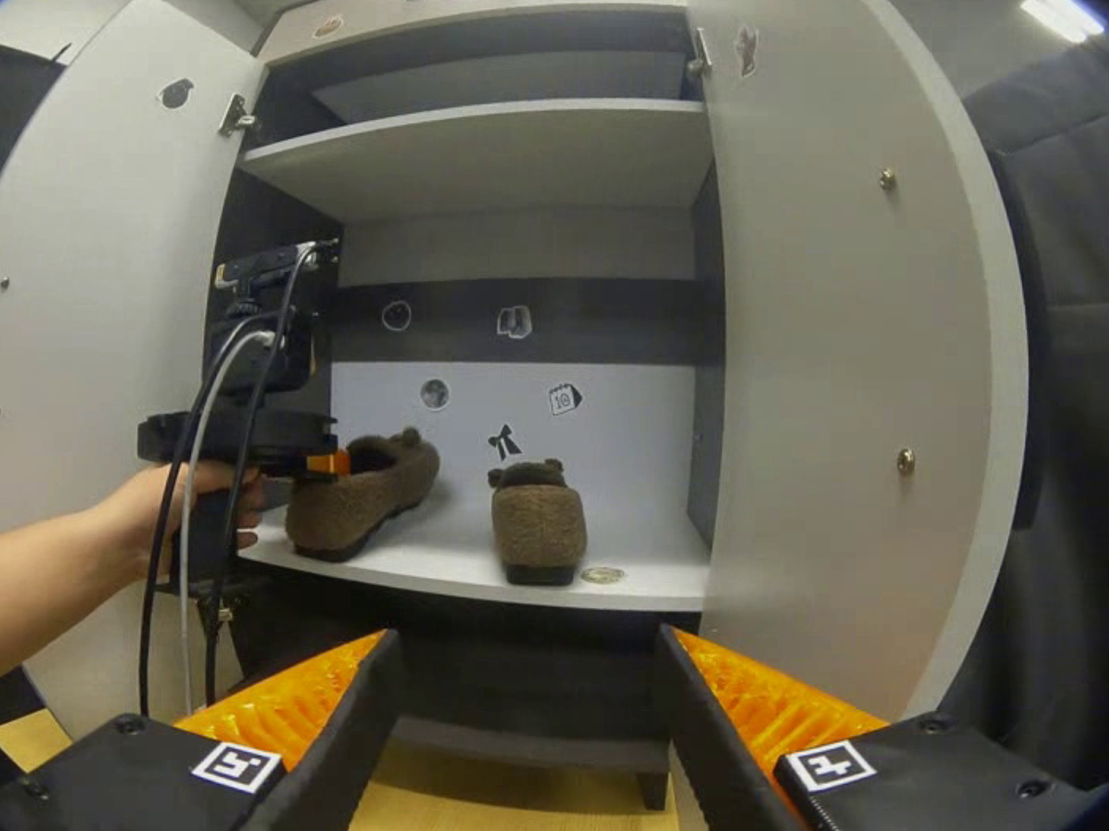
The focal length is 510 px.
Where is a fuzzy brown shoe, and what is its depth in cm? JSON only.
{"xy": [537, 507], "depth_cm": 38.5}
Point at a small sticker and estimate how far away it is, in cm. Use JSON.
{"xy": [833, 763], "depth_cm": 5.9}
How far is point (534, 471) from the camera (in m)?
0.490
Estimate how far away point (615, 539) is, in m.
0.505
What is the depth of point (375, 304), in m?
0.694
